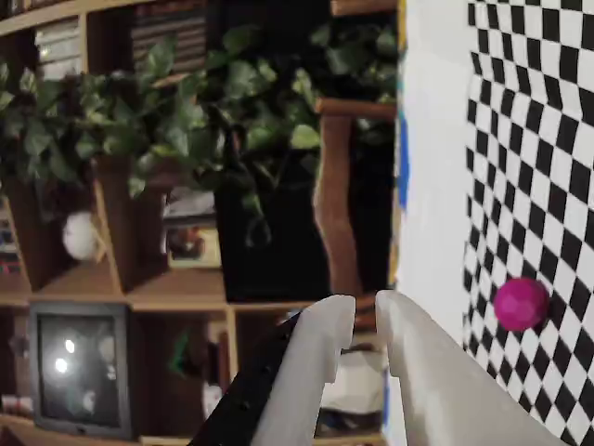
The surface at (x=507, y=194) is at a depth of 0.33 metres.
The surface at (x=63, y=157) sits 1.08 metres from the camera.
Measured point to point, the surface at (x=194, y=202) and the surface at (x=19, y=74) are 0.67 metres apart.
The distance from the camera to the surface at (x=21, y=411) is 1.32 metres.
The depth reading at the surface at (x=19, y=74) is 1.10 metres.
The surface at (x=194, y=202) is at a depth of 1.36 metres.
